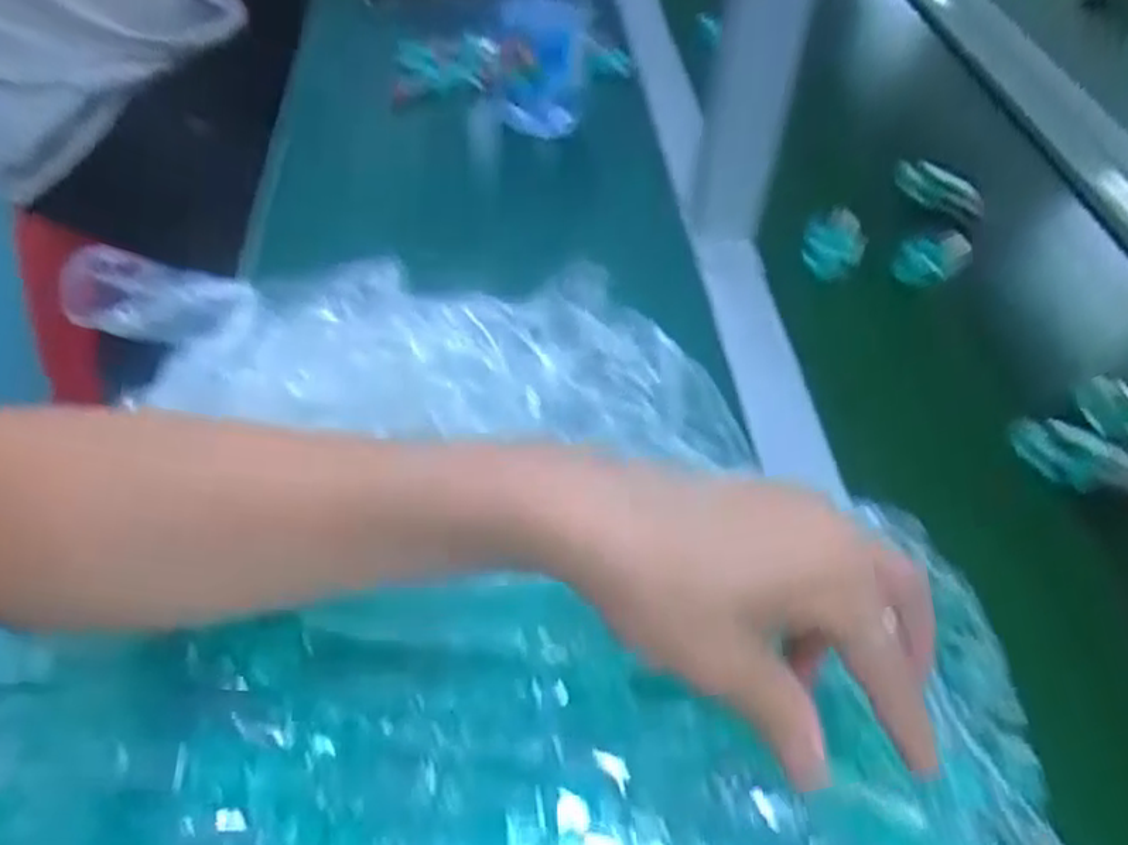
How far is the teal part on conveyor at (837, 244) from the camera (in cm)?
66.4
